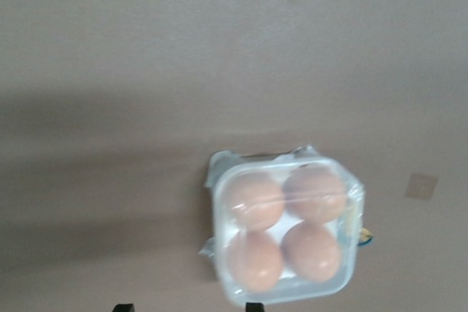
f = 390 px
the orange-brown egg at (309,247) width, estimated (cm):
4.5
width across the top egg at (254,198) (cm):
3.6
